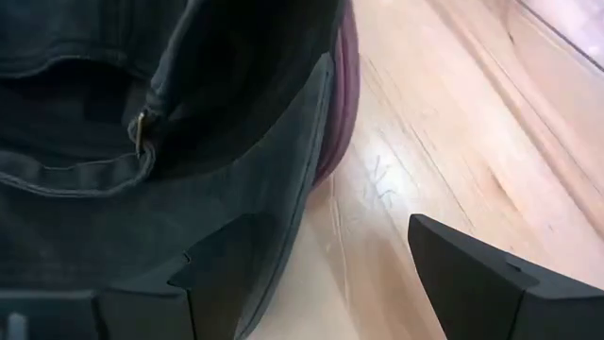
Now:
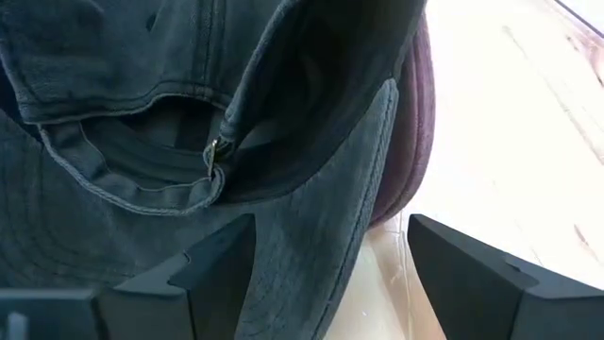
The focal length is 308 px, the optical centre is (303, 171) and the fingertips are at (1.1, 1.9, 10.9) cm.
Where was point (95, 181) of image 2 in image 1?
out of view
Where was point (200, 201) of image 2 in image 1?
[127, 180]
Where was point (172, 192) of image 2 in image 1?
[89, 170]
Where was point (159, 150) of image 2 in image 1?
[60, 122]
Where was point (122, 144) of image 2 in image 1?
[10, 115]
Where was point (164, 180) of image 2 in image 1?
[71, 156]
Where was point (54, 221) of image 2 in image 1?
out of view
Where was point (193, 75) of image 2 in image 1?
[102, 36]
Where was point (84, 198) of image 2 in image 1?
out of view
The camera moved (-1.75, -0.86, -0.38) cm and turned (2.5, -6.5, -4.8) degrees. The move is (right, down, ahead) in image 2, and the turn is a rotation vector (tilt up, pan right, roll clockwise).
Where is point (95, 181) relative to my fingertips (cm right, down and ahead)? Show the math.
Same point in image 1: out of view, so can't triangulate
Depth ≈ 12.1 cm
Right of the camera = (x - centre x) · depth / focal length = (95 - 303) · 12.1 / 308 = -8.2 cm
Down from the camera = (y - centre y) · depth / focal length = (181 - 171) · 12.1 / 308 = 0.4 cm
Offset = (right, down, depth) - fingertips = (-8.2, 0.4, 12.1) - (1.1, 1.9, 10.9) = (-9.3, -1.5, 1.2) cm
Is that point where the fingertips would close? no
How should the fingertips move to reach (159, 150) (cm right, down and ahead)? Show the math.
Same point in image 1: (60, 122)
Lens distortion: small
Without the rotation = (60, 122) rotated by (-2.5, 6.5, 4.8) degrees = (117, 122)
Shift in x = 117 - 159 = -42 px
Pixels from centre = 117 - 303 = -186 px
Depth = (focal length · move right - pixels from centre · move ahead) / shift = (308 · (-1.75) - (-186) · (-0.38)) / (-42) = (-539 - 70.68) / (-42) = -609.68 / (-42) = 14.5 cm
Right of the camera = (x - centre x) · depth / focal length = (159 - 303) · 14.5 / 308 = -6.8 cm
Down from the camera = (y - centre y) · depth / focal length = (150 - 171) · 14.5 / 308 = -1.0 cm
Offset = (right, down, depth) - fingertips = (-6.8, -1.0, 14.5) - (1.1, 1.9, 10.9) = (-7.9, -2.9, 3.6) cm
Is that point where the fingertips would close? no
